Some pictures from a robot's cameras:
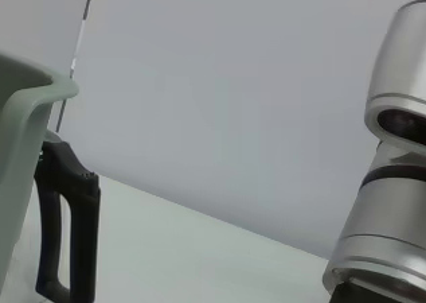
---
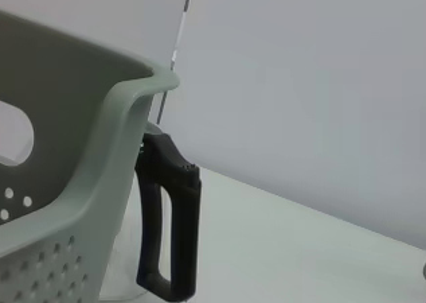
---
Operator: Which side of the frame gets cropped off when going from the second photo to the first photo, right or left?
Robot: left
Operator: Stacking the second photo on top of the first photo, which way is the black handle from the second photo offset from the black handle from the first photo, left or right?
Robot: right
